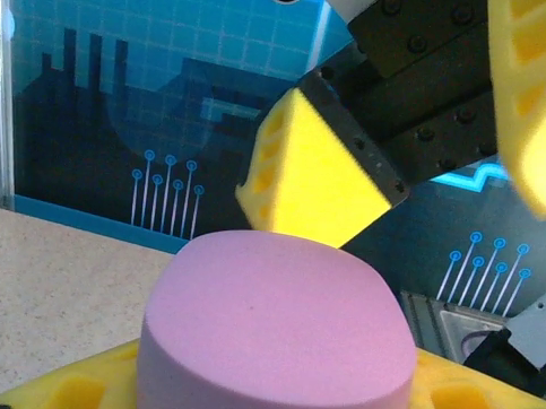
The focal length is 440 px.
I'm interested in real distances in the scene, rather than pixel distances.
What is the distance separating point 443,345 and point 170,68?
569 millimetres

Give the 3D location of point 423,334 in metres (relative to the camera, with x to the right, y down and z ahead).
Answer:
(0.216, 0.187, 0.635)

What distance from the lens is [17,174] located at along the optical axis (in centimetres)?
77.6

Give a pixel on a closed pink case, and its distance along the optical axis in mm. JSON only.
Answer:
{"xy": [275, 350], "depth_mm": 52}

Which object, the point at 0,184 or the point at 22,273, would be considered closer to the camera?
the point at 22,273

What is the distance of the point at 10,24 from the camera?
67.1 centimetres

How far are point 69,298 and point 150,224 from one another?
0.782 feet

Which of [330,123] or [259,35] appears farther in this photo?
[259,35]

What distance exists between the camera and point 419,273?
0.72 metres

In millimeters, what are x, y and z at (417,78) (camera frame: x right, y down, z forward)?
(50, -44, 153)

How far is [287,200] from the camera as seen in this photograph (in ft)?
0.43

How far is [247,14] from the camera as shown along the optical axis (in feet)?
2.04

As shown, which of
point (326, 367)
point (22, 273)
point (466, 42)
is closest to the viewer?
point (326, 367)

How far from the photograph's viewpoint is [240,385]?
46 mm

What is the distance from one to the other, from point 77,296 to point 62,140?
30.7 cm

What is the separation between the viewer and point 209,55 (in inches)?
25.57

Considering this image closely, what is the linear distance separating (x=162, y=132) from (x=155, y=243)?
0.19 meters

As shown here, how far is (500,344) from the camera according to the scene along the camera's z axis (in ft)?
1.28
